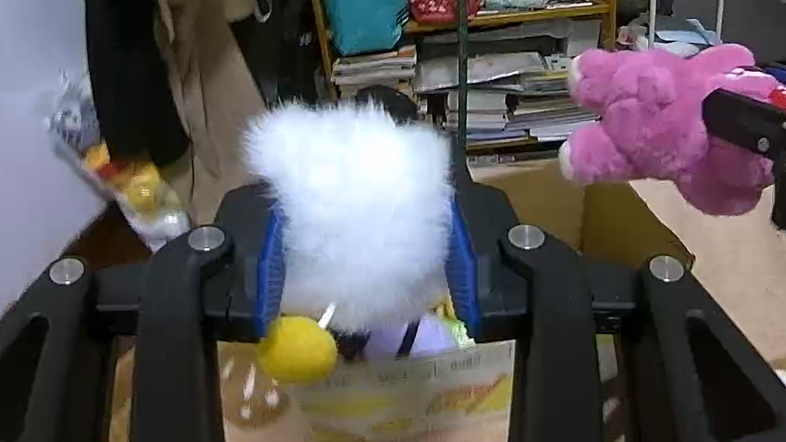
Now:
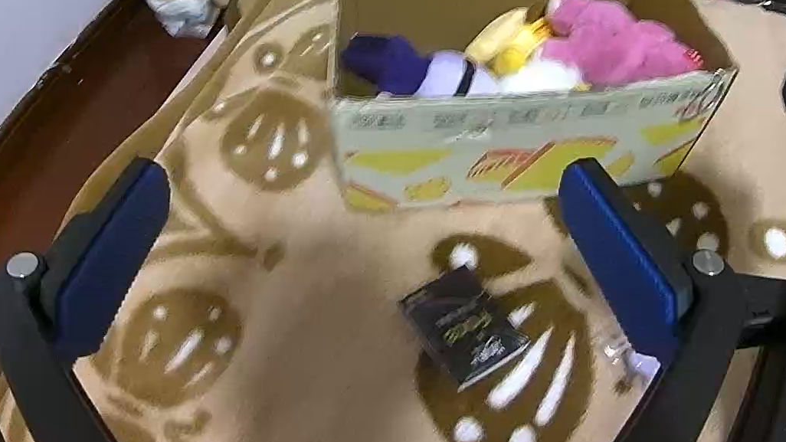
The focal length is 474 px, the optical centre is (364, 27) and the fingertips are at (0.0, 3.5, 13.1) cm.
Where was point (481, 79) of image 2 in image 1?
[423, 334]
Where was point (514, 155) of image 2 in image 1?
[469, 390]
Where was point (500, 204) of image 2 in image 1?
[468, 426]
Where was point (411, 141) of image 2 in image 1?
[362, 394]
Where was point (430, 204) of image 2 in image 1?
[395, 436]
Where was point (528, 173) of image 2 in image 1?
[488, 400]
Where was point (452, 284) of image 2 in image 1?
out of view
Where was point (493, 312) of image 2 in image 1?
out of view
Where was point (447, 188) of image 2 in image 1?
[409, 423]
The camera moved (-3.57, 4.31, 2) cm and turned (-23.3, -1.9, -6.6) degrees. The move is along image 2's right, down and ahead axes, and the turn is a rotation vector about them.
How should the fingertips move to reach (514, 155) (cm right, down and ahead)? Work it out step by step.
Same point in image 1: (469, 390)
Lens distortion: large, but it has little effect on this depth
Without the rotation = (469, 390) rotated by (23.3, 1.9, 6.6) degrees = (440, 156)
Shift in x = 440 − 514 = -74 px
Pixels from centre = 440 − 364 = 76 px
Depth = (focal length × move right − pixels from centre × move ahead) ÷ shift = (474 × (-3.57) − 76 × 2) ÷ (-74) = (-1692.18 − 152) ÷ (-74) = -1844.18 ÷ (-74) = 24.9 cm
Right of the camera ≈ 8.4 cm
Down from the camera ≈ 7.2 cm
Offset = (right, down, depth) − fingertips = (8.4, 7.2, 24.9) − (0.0, 3.5, 13.1) = (8.4, 3.7, 11.8) cm
Between the fingers? no
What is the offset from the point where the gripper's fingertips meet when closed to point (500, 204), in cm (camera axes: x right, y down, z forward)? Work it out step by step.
Same point in image 1: (468, 426)
Lens distortion: large, but it has little effect on this depth
Without the rotation = (468, 426) rotated by (23.3, 1.9, 6.6) degrees = (434, 179)
Shift in x = 434 − 500 = -66 px
Pixels from centre = 434 − 364 = 70 px
Depth = (focal length × move right − pixels from centre × move ahead) ÷ shift = (474 × (-3.57) − 70 × 2) ÷ (-66) = (-1692.18 − 140) ÷ (-66) = -1832.18 ÷ (-66) = 27.8 cm
Right of the camera ≈ 8.6 cm
Down from the camera ≈ 11.2 cm
Offset = (right, down, depth) − fingertips = (8.6, 11.2, 27.8) − (0.0, 3.5, 13.1) = (8.6, 7.7, 14.7) cm
Between the fingers? no
